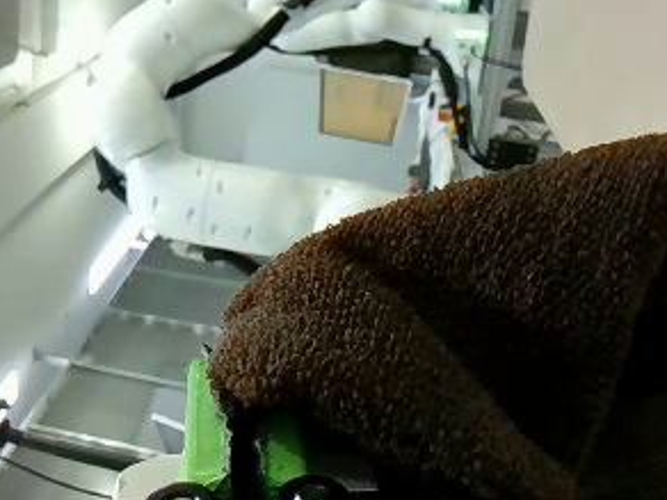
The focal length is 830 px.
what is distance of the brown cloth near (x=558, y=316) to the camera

0.12 m

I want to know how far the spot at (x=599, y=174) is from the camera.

0.12 m

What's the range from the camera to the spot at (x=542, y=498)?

0.11 m

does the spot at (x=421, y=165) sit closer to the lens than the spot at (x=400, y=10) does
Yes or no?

no

